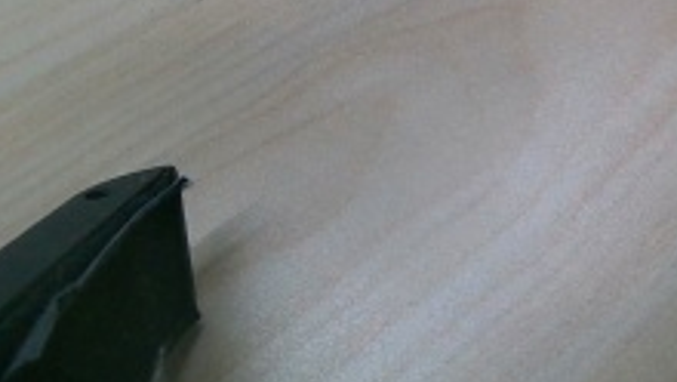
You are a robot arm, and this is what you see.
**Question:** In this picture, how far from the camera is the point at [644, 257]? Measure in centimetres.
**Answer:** Approximately 9.9cm

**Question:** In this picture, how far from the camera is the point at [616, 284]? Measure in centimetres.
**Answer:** Approximately 9.8cm

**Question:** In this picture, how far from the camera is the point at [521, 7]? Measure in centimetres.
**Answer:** Approximately 12.0cm

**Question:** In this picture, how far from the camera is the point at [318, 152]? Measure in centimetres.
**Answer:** Approximately 11.4cm

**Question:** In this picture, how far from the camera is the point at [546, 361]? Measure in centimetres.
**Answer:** Approximately 9.6cm

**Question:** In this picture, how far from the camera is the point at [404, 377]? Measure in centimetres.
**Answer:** Approximately 9.8cm

